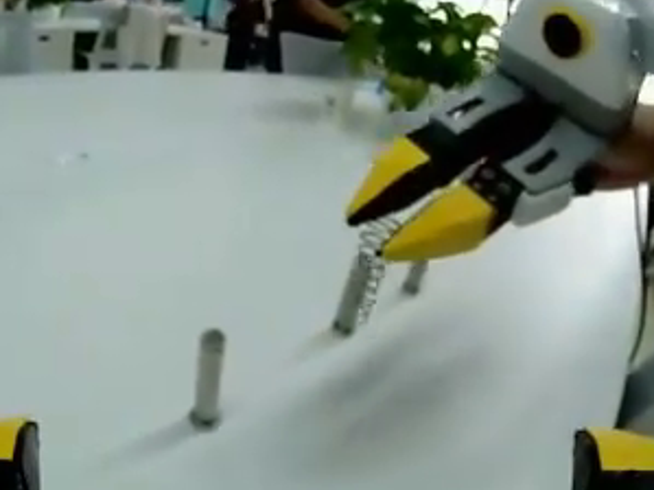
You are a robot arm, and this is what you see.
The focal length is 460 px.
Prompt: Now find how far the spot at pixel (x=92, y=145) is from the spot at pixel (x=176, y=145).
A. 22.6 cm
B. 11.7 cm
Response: B

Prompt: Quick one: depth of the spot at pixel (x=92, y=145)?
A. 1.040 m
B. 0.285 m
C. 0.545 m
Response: C

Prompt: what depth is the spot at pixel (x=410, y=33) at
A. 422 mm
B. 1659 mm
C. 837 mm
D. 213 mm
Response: C

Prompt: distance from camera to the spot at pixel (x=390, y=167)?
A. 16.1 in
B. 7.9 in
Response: B

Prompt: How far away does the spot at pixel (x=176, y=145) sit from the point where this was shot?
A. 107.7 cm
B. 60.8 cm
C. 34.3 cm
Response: B

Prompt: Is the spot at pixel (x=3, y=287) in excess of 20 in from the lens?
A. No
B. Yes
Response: A

